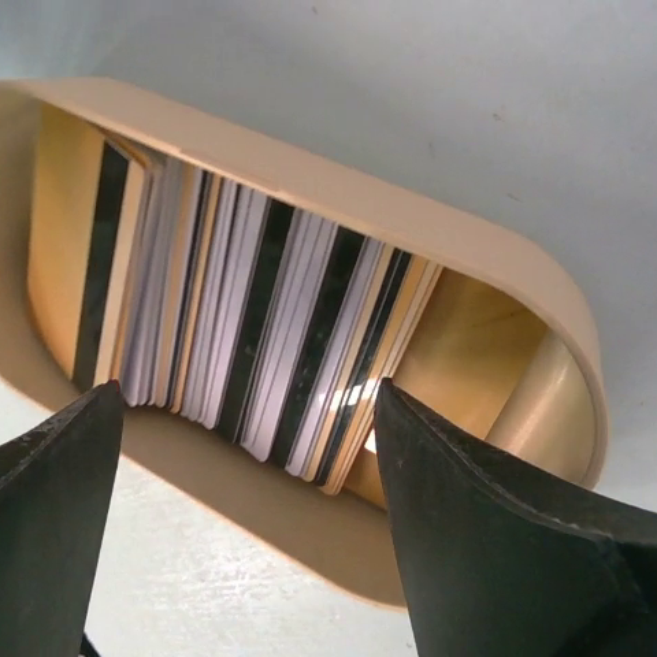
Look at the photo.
Which direction and how far sideways to align the fingertips with the card holder at pixel x=500, y=363?
(A) right: 0.062 m
(B) left: 0.062 m
A

